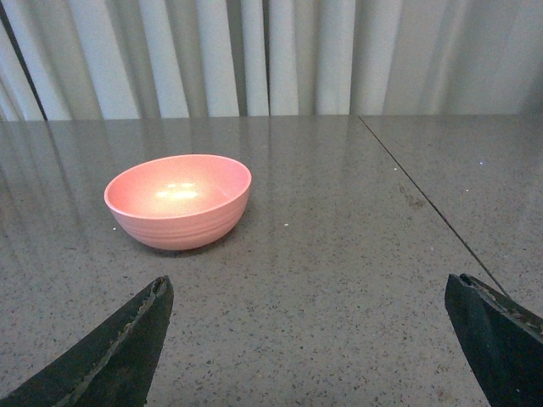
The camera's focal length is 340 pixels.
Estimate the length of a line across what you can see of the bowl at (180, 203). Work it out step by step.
True size ≈ 11.6 cm
Edge pixels: (111, 211), (247, 194)
Size in the image = sqrt((247 - 111)^2 + (211 - 194)^2) = 137 px
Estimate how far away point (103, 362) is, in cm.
6.6
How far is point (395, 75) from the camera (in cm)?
70.5
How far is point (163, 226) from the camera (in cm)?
27.3
